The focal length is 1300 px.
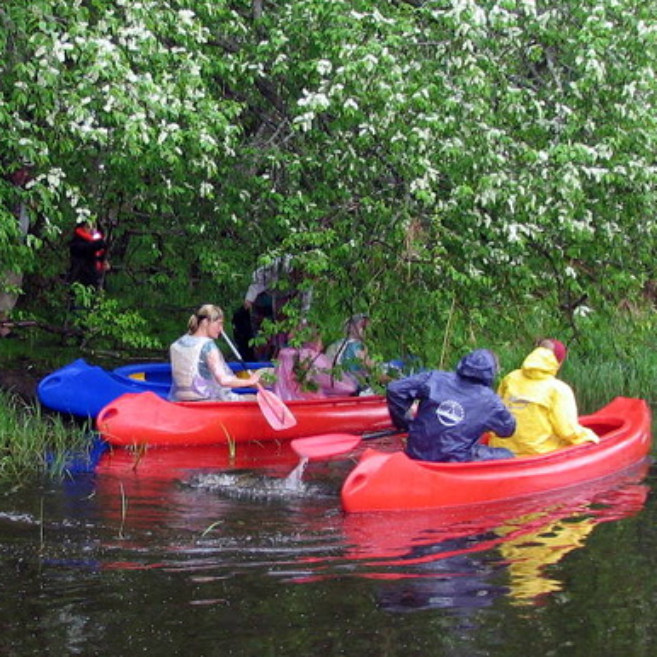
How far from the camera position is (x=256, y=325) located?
49.4 feet

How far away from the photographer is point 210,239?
45.6 feet

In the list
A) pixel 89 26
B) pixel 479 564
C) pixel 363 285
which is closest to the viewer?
pixel 479 564

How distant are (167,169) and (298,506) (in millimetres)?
3940

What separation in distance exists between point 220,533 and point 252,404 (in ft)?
14.1

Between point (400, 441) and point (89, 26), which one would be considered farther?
point (400, 441)

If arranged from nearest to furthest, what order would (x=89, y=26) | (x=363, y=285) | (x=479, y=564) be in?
(x=479, y=564) < (x=89, y=26) < (x=363, y=285)

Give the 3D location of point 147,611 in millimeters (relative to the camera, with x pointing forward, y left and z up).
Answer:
(6838, 960, -1500)

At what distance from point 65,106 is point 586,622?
537 centimetres

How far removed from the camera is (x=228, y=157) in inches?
488

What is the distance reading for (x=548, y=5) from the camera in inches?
464

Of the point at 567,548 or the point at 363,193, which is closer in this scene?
the point at 567,548

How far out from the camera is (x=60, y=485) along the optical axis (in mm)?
10340

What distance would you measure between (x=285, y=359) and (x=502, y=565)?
562 cm

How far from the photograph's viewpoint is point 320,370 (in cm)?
1329

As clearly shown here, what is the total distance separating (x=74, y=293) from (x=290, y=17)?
13.0ft

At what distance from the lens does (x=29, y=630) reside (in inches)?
255

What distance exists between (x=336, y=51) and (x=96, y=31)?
2400 millimetres

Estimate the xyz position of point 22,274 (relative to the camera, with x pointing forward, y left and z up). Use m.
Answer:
(15.83, 3.77, 0.66)

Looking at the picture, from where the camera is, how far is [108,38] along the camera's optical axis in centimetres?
933

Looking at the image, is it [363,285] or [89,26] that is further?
[363,285]

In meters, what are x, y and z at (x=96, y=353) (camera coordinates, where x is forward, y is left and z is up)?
(15.85, 2.86, -0.30)

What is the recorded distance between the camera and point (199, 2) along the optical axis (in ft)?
36.2
